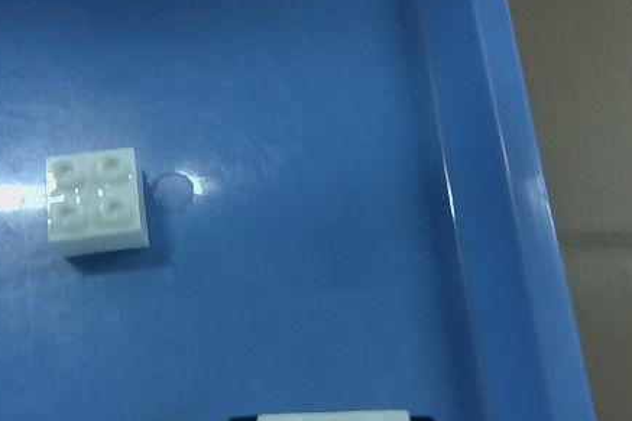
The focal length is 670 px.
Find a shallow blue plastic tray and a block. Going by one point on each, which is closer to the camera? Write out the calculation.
Shallow blue plastic tray: at (294, 36), depth ≈ 28.6 cm
Block: at (94, 187), depth ≈ 23.9 cm
Depths: 23.9 < 28.6
Closer to the camera: block
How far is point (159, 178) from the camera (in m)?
0.263
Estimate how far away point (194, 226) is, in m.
0.257
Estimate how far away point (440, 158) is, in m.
0.269
